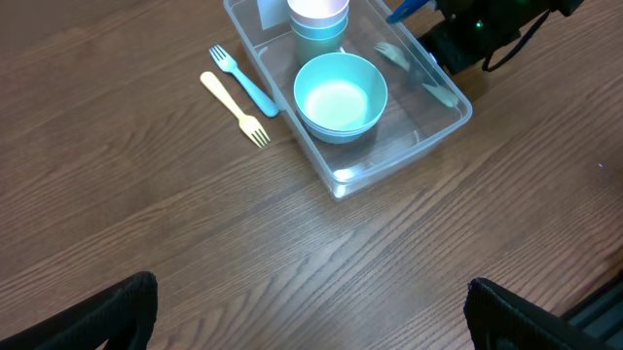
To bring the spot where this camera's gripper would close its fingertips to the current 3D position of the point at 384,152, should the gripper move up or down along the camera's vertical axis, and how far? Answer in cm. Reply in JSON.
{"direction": "up", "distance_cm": 6.7}

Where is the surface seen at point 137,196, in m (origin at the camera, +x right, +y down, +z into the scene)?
(-0.236, 0.028, 0.425)

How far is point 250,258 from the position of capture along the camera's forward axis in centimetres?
39.3

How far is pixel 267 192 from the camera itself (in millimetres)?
424

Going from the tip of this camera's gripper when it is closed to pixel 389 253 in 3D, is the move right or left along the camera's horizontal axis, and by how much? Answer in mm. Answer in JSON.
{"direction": "right", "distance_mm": 97}

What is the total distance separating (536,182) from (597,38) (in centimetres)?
29.3

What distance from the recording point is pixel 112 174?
0.438 metres

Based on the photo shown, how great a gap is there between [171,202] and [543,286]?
478 millimetres

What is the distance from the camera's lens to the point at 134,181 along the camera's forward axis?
433 mm

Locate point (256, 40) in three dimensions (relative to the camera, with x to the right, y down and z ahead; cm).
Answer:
(-8.9, -21.7, 50.3)

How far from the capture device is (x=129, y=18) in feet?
1.781

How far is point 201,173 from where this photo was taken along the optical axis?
17.16 inches

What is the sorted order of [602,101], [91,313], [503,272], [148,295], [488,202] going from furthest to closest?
[602,101] > [488,202] > [503,272] > [148,295] > [91,313]

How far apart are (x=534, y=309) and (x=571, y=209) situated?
0.444 m

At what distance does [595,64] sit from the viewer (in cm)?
48.9

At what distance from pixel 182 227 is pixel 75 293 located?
14.5 centimetres

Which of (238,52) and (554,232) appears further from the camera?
(238,52)

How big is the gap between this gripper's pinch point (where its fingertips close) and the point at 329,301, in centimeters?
30.2

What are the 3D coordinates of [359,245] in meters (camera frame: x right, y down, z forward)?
(0.059, 0.087, 0.397)

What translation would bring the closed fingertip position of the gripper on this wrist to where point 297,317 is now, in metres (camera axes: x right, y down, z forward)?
(-0.017, 0.132, 0.273)

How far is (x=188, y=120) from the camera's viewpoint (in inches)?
18.37

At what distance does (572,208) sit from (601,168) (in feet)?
0.256

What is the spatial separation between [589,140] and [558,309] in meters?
0.244

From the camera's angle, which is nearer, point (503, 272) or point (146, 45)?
point (503, 272)

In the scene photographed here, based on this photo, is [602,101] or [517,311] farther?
[602,101]

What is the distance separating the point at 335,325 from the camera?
0.364 m

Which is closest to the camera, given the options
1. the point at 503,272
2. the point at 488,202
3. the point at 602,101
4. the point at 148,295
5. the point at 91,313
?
the point at 91,313
